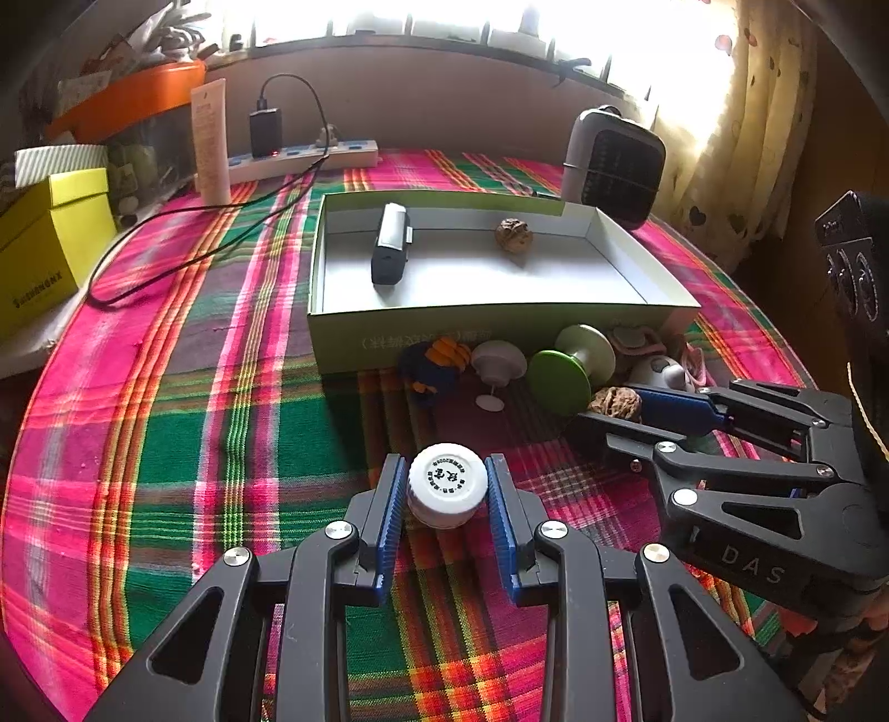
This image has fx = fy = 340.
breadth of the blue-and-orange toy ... 1.1 in.
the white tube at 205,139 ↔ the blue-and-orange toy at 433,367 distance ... 13.2 in.
